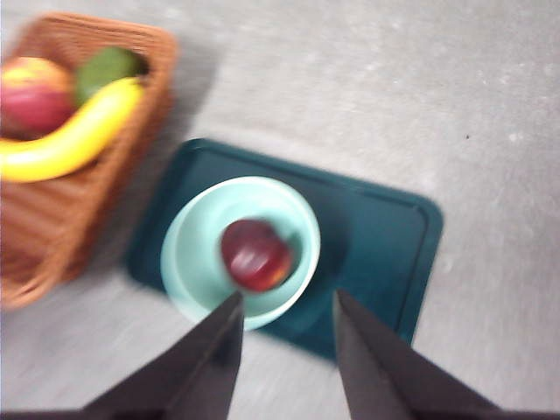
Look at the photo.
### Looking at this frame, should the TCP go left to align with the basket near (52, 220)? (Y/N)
Y

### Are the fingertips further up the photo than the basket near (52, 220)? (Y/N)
N

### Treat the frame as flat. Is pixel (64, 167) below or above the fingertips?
above

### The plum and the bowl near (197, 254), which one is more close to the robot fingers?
plum

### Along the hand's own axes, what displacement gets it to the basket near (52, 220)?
0.239 m to the left, 0.085 m down, 0.269 m forward

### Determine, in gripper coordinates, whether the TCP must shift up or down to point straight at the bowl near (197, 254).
down

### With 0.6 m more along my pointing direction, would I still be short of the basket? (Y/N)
N

